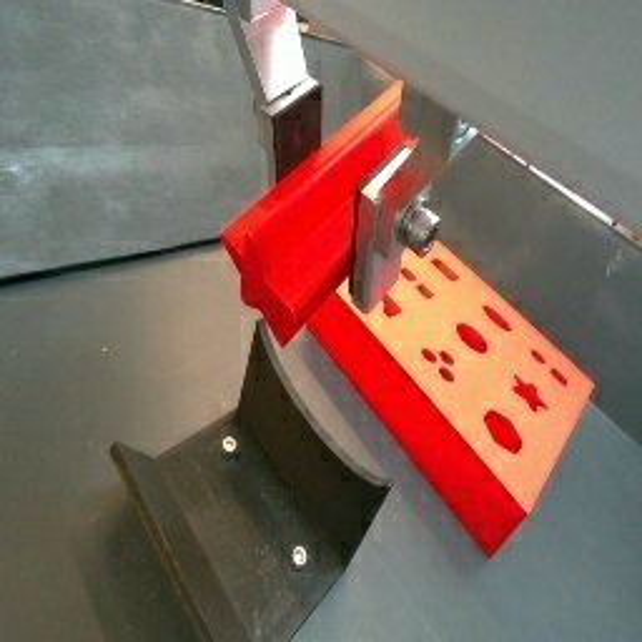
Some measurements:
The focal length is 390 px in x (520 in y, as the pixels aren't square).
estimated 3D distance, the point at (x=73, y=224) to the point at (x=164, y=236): 3.2 inches
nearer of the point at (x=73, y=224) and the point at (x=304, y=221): the point at (x=304, y=221)
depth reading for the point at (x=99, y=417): 10.6 inches
